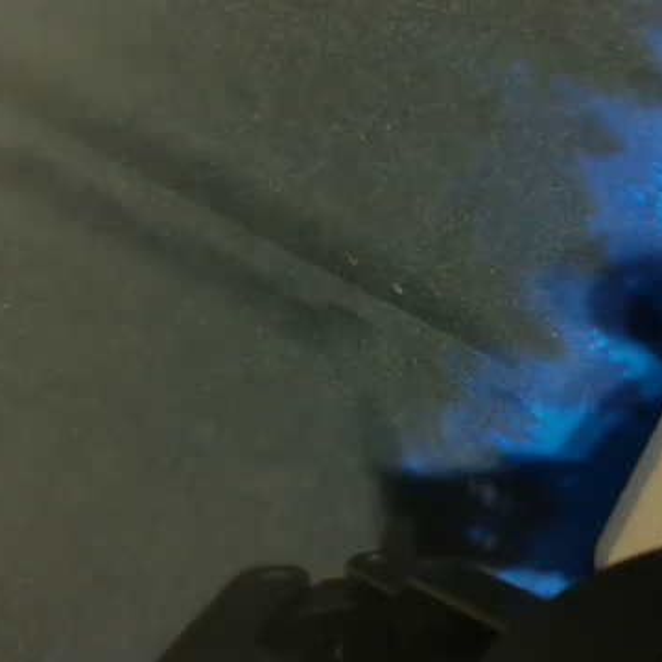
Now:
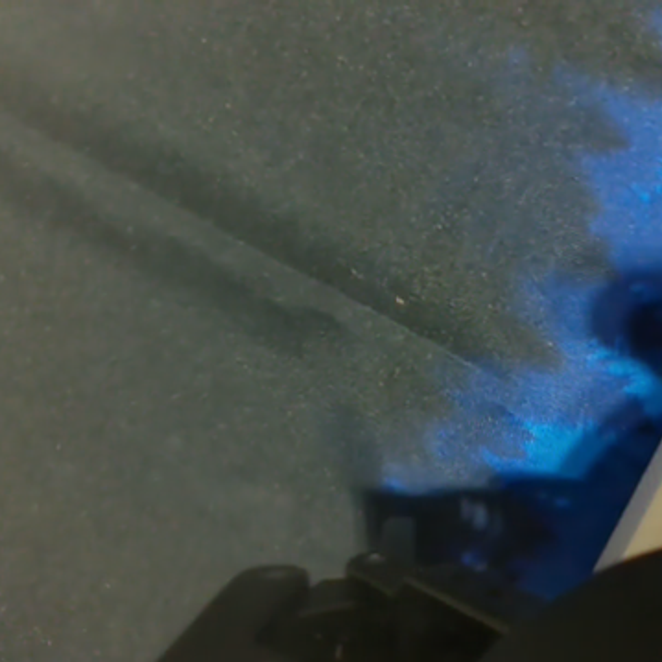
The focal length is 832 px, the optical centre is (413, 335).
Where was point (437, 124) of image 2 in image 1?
[449, 133]
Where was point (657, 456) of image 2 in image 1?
[654, 437]
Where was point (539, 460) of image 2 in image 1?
[544, 442]
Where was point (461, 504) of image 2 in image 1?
[470, 484]
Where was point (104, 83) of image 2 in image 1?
[139, 98]
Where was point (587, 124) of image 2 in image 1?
[586, 132]
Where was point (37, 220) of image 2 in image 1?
[78, 225]
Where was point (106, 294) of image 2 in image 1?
[143, 293]
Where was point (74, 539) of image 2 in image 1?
[116, 520]
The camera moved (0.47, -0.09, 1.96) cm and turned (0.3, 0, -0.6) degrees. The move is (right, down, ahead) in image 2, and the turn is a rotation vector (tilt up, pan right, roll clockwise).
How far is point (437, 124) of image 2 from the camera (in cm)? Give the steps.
Same point in image 1: (449, 133)
Lens distortion: small
Corrected for the turn = (449, 133) rotated by (-0.3, 0, 0.6) degrees = (451, 138)
Shift in x = 451 − 437 = 14 px
Pixels from centre = 451 − 413 = 38 px
Depth = (focal length × move right − pixels from centre × move ahead) ÷ shift = (832 × 0.47 − 38 × 1.96) ÷ 14 = (391.04 − 74.48) ÷ 14 = 316.56 ÷ 14 = 22.6 cm
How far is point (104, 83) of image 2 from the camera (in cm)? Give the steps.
Same point in image 1: (139, 98)
Lens distortion: small
Corrected for the turn = (139, 98) rotated by (-0.3, 0, 0.6) degrees = (142, 100)
Shift in x = 142 − 104 = 38 px
Pixels from centre = 142 − 413 = -271 px
Depth = (focal length × move right − pixels from centre × move ahead) ÷ shift = (832 × 0.47 − (-271) × 1.96) ÷ 38 = (391.04 − (-531.16)) ÷ 38 = 922.2 ÷ 38 = 24.3 cm
